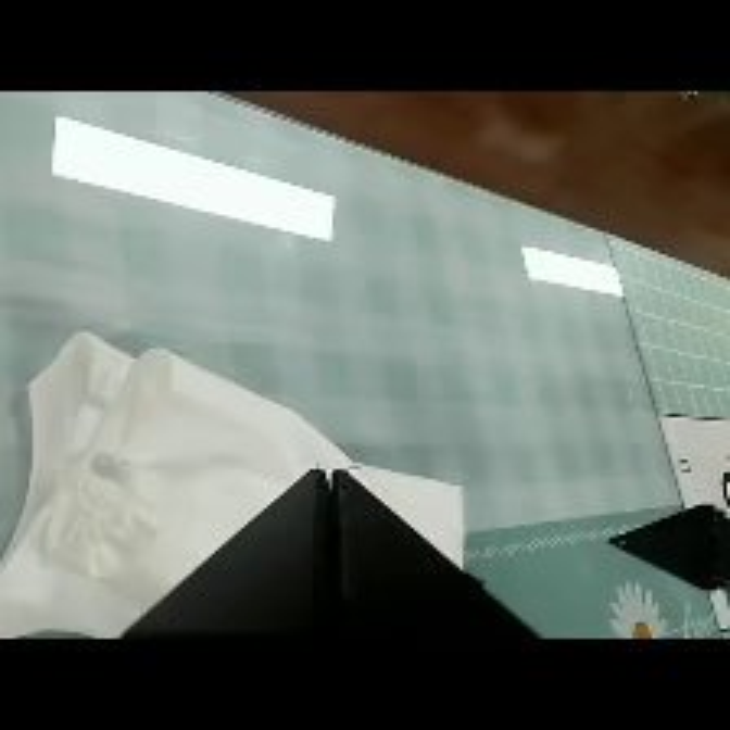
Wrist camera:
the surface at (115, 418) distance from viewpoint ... 48.3 centimetres.
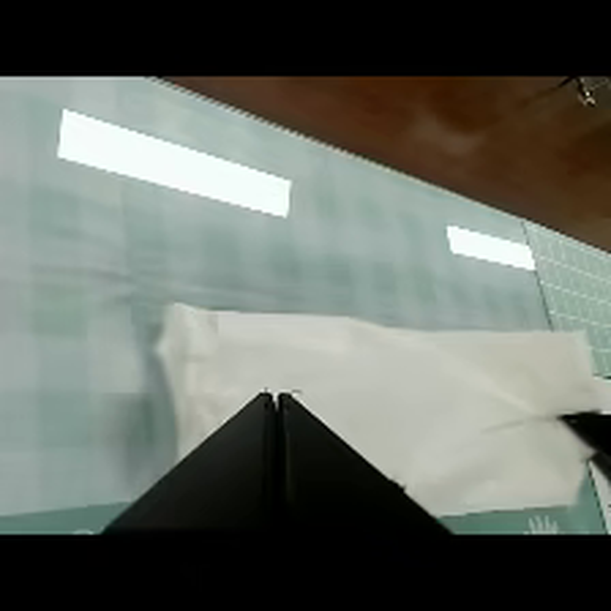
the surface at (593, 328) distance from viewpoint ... 110.1 centimetres.
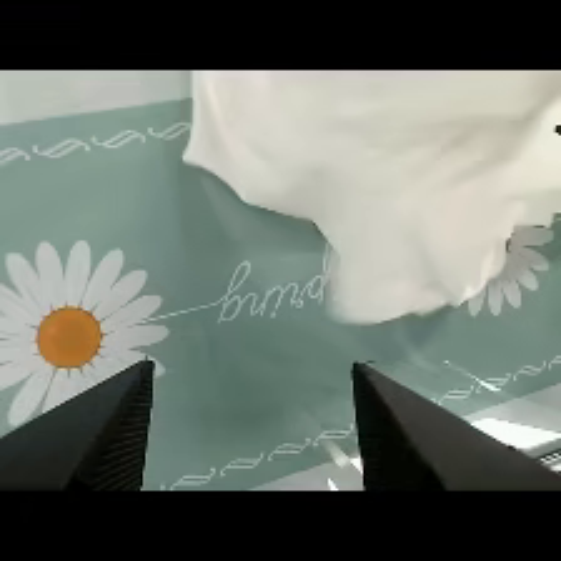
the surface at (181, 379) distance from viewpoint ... 40.0 centimetres.
